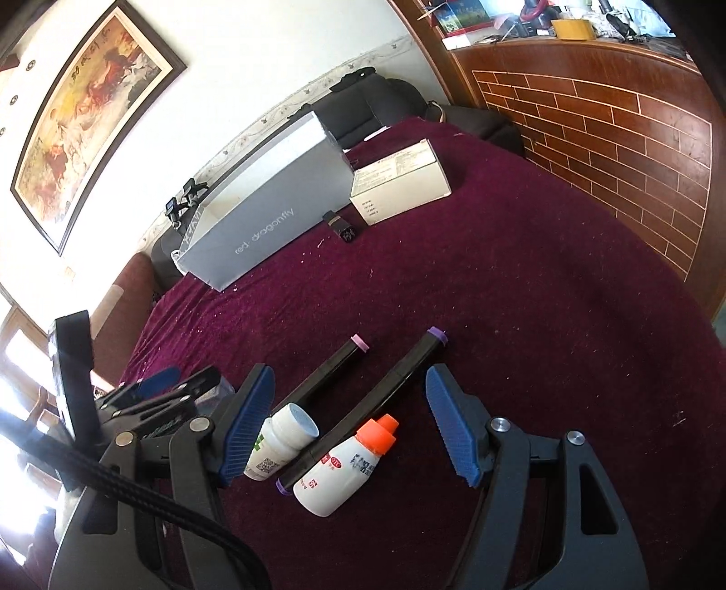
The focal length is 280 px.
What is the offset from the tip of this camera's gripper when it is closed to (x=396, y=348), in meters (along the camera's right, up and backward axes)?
(0.032, 0.002, -0.062)

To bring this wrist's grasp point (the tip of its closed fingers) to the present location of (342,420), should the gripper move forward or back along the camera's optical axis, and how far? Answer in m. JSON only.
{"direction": "forward", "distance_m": 0.033}

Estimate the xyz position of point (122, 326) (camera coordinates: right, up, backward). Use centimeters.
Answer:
(-130.6, -15.7, -122.6)

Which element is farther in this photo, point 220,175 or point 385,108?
point 220,175

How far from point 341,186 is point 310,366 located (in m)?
0.23

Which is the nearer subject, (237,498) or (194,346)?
(237,498)

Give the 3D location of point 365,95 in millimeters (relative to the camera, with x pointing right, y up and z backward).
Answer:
(82, 1005, -1117)

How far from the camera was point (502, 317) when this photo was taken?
15.8 centimetres

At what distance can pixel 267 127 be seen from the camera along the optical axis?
4.368 feet

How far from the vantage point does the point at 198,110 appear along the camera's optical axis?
1161mm

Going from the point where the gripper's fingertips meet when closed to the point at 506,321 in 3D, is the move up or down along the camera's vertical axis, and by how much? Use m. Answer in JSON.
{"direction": "up", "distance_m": 0.022}

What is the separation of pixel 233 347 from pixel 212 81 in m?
1.60

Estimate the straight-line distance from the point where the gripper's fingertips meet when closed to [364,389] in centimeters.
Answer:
6.1

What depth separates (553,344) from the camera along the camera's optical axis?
127mm

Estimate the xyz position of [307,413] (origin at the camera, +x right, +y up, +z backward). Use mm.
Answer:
(-30, -85, -195)

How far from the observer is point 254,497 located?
0.17m

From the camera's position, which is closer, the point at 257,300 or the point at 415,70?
the point at 257,300

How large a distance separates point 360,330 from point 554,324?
143 millimetres

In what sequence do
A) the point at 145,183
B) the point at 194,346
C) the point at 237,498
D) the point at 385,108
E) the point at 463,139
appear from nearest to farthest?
the point at 237,498 → the point at 463,139 → the point at 194,346 → the point at 385,108 → the point at 145,183

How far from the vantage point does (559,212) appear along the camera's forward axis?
17.1 centimetres

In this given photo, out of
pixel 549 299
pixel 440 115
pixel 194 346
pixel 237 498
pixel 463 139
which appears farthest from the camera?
pixel 440 115

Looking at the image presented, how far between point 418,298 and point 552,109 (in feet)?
2.70

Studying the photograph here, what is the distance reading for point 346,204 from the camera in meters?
0.36

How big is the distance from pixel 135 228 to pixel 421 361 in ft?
6.95

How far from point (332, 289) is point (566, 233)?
216mm

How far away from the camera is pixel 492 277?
18.0cm

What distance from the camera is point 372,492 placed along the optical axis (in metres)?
0.13
